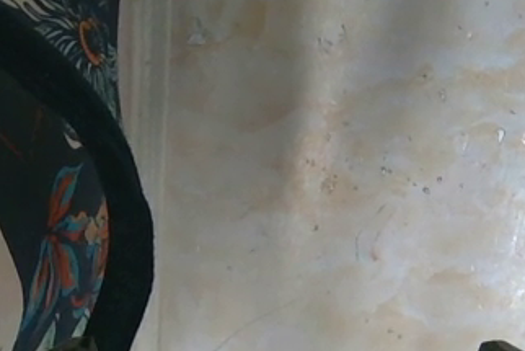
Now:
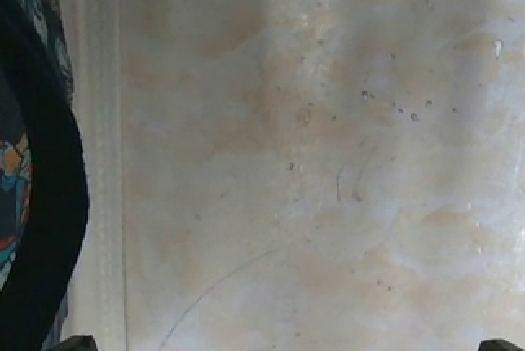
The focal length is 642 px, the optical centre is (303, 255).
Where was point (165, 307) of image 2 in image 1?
[195, 346]
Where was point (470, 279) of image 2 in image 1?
[471, 331]
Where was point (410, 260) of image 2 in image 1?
[418, 312]
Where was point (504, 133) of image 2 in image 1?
[504, 206]
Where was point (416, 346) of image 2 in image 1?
out of view
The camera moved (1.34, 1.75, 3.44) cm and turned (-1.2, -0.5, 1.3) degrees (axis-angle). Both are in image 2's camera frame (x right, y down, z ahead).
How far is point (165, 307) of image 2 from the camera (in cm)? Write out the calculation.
Match in image 1: (195, 346)
Lens distortion: small
Without the rotation = (195, 346) rotated by (1.2, 0.5, -1.3) degrees = (203, 335)
Shift in x = 203 - 165 = 38 px
Pixels from centre = 203 - 303 = -100 px
Depth = (focal length * move right - pixels from centre * move ahead) / shift = (642 * 1.34 - (-100) * 3.44) / 38 = (860.28 - (-344)) / 38 = 1204.28 / 38 = 31.7 cm
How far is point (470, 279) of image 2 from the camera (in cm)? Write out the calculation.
Match in image 1: (471, 331)
Lens distortion: small
Without the rotation = (471, 331) rotated by (1.2, 0.5, -1.3) degrees = (478, 314)
Shift in y = 314 - 279 = 35 px
Pixels from centre = 314 - 255 = 59 px
Depth = (focal length * move down - pixels from centre * move ahead) / shift = (642 * 1.75 - 59 * 3.44) / 35 = (1123.5 - 202.96) / 35 = 920.54 / 35 = 26.3 cm
